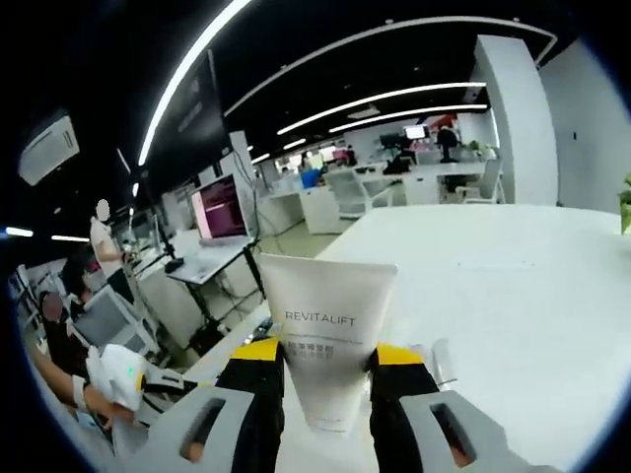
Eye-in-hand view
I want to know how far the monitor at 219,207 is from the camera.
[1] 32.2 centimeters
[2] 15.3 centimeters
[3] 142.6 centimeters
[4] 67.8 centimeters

4

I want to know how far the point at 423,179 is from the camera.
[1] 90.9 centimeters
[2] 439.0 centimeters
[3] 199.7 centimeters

3

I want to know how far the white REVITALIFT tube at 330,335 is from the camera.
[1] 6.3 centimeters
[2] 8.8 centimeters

2

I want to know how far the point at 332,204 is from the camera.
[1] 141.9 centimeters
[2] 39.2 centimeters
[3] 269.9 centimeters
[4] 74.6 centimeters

3

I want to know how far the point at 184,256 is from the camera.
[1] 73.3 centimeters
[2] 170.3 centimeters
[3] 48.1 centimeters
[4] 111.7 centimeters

1

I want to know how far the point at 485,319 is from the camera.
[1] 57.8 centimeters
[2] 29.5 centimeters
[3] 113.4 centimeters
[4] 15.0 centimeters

2

